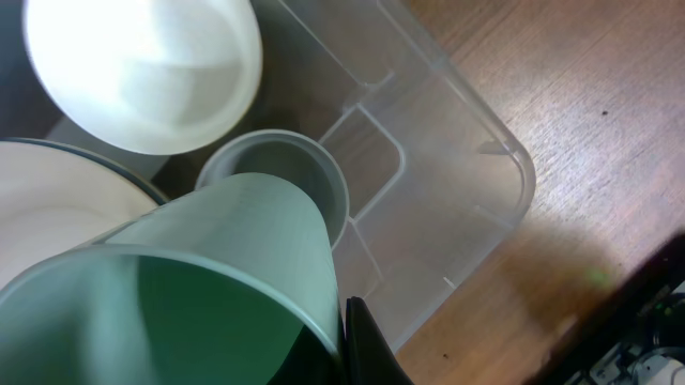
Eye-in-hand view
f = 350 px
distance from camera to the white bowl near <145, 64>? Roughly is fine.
about 224 millimetres

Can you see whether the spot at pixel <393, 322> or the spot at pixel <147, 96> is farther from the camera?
the spot at pixel <393, 322>

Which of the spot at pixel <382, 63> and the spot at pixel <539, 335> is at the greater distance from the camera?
the spot at pixel <539, 335>

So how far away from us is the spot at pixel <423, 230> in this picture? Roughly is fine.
about 318 millimetres

